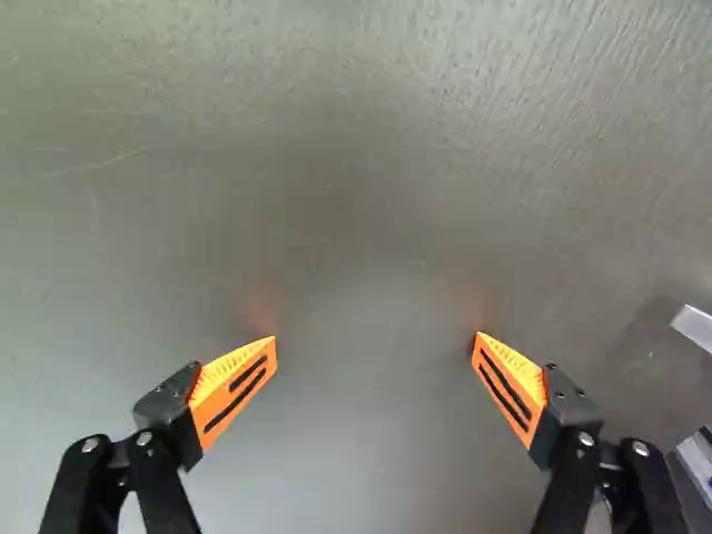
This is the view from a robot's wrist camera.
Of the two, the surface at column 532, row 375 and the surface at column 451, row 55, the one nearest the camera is the surface at column 451, row 55.
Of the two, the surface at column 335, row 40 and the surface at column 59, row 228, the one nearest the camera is the surface at column 335, row 40.
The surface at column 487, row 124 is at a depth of 4.1 inches.
